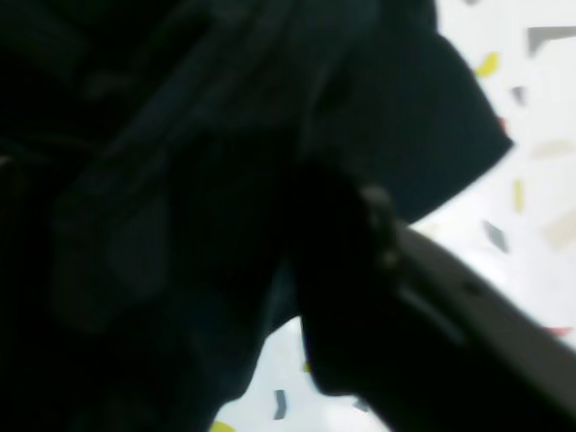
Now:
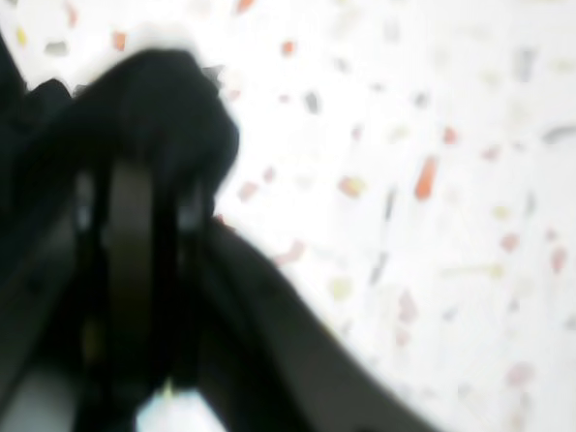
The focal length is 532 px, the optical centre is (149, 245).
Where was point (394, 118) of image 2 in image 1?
out of view
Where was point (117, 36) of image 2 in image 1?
out of view
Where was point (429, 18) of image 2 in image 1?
out of view
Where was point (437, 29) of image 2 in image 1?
out of view
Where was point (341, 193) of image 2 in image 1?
out of view
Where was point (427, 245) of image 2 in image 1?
out of view
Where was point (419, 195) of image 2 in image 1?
out of view
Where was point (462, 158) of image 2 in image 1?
out of view
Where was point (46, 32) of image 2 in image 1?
out of view
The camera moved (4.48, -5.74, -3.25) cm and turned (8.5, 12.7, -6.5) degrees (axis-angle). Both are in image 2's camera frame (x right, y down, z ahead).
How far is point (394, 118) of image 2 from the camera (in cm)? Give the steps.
Same point in image 1: out of view, so can't triangulate
Estimated depth ≈ 23.1 cm
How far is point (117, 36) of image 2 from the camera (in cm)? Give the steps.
Same point in image 1: out of view, so can't triangulate
Estimated depth ≈ 22.6 cm
